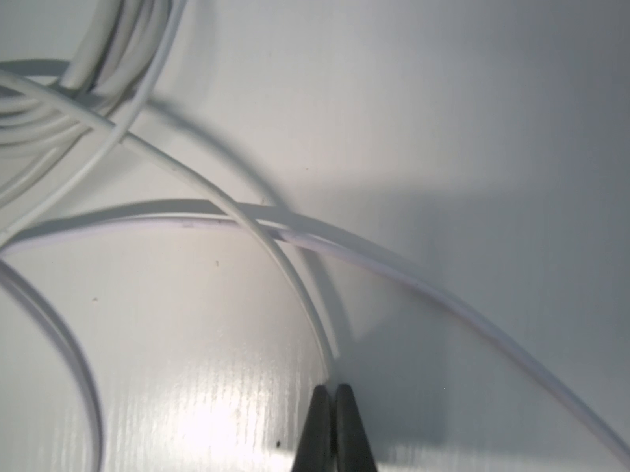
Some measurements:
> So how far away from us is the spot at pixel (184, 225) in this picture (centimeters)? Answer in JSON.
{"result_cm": 10.3}
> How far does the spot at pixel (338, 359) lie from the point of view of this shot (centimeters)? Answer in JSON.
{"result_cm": 9.6}
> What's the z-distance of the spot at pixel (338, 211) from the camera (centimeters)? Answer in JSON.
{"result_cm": 9.7}
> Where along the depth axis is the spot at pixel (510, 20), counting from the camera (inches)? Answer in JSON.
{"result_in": 3.6}
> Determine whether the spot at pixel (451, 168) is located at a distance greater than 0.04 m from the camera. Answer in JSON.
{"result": true}
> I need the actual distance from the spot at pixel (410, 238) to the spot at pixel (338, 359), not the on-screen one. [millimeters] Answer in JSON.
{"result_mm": 49}
